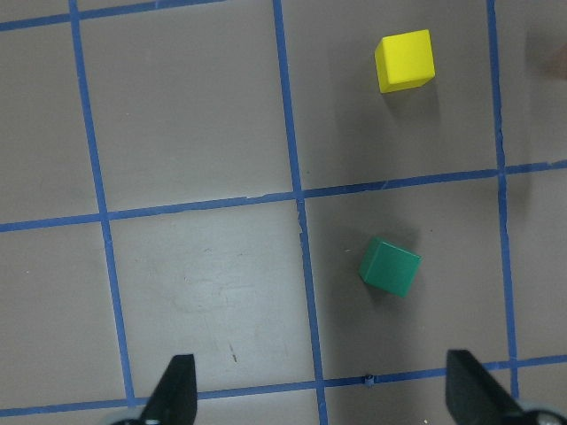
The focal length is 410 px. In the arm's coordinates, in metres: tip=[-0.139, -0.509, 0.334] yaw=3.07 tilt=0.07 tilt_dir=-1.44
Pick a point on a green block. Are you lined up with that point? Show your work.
Green block: at (388, 267)
Going straight down, the gripper lands at: (302, 249)
Gap right in the image ≈ 0.093 m
Gap up in the image ≈ -0.016 m
Image right, in the arm's axes = (cos(yaw), sin(yaw)) = (cos(3.07), sin(3.07)) = (-0.997, 0.072)
Image up, in the arm's axes = (-sin(yaw), cos(yaw)) = (-0.072, -0.997)
Move = gap right × image right + gap up × image up = 0.093 × (-0.997, 0.072) + (-0.016) × (-0.072, -0.997) = (-0.092, 0.023) m
New position = tip + move = (-0.139, -0.509) + (-0.092, 0.023) = (-0.231, -0.486) m
Distance to move = √((-0.092)² + 0.023²) = 0.095 m
Lined up (within 0.02 m)? 0.095 ≥ 0.02, so no
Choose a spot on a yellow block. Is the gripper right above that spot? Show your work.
Yellow block: at (404, 55)
Going straight down, the gripper lands at: (302, 249)
Gap right in the image ≈ 0.112 m
Gap up in the image ≈ 0.212 m
Image right, in the arm's axes = (cos(yaw), sin(yaw)) = (cos(3.07), sin(3.07)) = (-0.997, 0.072)
Image up, in the arm's axes = (-sin(yaw), cos(yaw)) = (-0.072, -0.997)
Move = gap right × image right + gap up × image up = 0.112 × (-0.997, 0.072) + 0.212 × (-0.072, -0.997) = (-0.127, -0.203) m
New position = tip + move = (-0.139, -0.509) + (-0.127, -0.203) = (-0.266, -0.712) m
Distance to move = √((-0.127)² + (-0.203)²) = 0.239 m
Lined up (within 0.02 m)? 0.239 ≥ 0.02, so no
